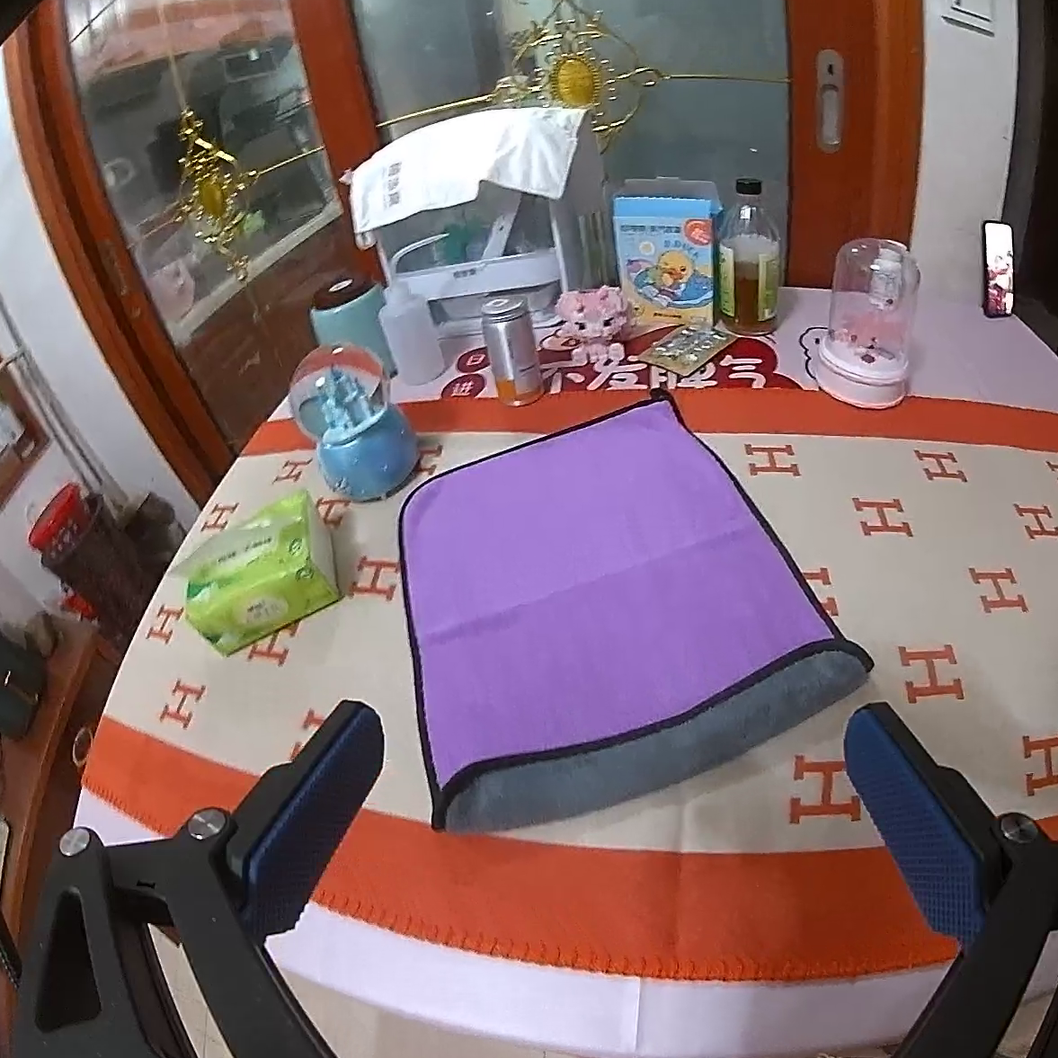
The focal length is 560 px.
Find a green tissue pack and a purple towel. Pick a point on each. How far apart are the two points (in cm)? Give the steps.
Green tissue pack: pixel (269, 572), depth ≈ 38.2 cm
Purple towel: pixel (613, 625), depth ≈ 38.8 cm
Offset in the image plane ≈ 27.6 cm
Depth offset = 38.8 − 38.2 = 0.6 cm
Straight-line distance = √(offset in the image plane² + depth offset²) = √(27.6² + 0.6²) = 27.6 cm
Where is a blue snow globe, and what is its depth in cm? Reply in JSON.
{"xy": [364, 438], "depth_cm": 46.6}
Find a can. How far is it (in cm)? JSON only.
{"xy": [509, 329], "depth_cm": 52.1}
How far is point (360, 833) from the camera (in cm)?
30.2
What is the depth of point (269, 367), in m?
1.08
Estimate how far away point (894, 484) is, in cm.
45.4
